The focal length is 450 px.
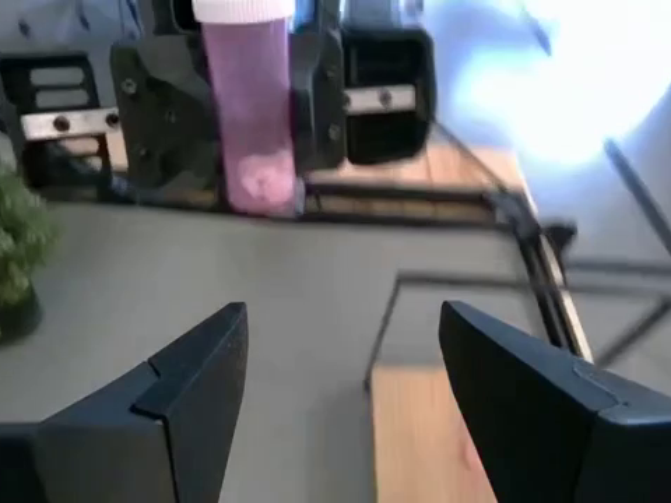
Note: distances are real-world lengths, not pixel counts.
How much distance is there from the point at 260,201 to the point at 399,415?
0.991 feet

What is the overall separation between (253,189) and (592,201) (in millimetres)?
2208

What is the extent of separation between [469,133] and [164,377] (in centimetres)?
241.0

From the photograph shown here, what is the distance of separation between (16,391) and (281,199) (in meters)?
0.428

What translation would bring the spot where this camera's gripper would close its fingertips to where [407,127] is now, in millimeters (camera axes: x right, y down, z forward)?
(31, -80, 121)

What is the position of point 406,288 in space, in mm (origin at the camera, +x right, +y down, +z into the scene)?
(81, 43, 537)

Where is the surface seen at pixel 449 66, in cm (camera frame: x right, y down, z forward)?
(67.6, -110.5, 274.5)

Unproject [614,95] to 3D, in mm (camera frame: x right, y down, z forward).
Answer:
(1567, -877, 2626)

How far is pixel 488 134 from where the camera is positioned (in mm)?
2312

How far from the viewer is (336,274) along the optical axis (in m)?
0.542

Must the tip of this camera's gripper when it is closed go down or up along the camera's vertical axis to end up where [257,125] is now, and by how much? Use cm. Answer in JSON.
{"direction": "up", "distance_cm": 5.8}

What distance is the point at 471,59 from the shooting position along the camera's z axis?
9.286 ft

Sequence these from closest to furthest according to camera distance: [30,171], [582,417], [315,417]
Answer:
[582,417] → [30,171] → [315,417]

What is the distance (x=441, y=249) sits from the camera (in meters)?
0.581

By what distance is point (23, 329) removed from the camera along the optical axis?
44.6 cm

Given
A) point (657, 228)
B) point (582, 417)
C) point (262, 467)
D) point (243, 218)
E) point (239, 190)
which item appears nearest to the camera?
point (582, 417)

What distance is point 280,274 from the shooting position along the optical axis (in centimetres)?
53.6

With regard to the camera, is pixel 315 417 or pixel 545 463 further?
pixel 315 417

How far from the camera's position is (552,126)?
7.853 ft

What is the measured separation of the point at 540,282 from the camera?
55.2 centimetres

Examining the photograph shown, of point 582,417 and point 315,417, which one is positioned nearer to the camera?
point 582,417

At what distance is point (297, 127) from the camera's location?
0.482 feet

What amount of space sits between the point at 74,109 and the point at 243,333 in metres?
0.158

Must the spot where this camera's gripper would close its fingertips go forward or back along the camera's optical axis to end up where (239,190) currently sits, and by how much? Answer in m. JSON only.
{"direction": "forward", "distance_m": 0.041}

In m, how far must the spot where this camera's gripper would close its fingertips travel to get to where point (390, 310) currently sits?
0.412

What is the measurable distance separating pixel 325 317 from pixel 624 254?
5.775 feet

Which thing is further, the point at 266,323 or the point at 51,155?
the point at 266,323
